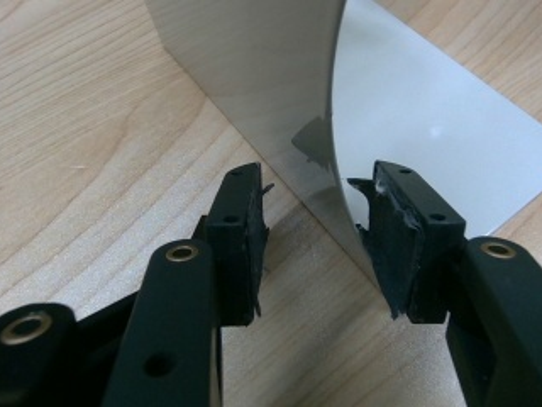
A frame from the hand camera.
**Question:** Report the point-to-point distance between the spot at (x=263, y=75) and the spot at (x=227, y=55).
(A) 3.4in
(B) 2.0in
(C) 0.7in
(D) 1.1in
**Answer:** C

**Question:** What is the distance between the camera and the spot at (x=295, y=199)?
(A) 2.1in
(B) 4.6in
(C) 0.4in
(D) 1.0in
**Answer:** B

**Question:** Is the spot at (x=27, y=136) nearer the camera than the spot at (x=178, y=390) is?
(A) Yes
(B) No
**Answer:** B

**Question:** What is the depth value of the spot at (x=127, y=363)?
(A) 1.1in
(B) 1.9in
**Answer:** B

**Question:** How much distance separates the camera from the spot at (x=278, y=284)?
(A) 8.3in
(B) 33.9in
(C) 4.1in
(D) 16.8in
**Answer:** C

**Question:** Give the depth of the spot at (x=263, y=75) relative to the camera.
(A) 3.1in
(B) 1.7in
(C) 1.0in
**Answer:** A

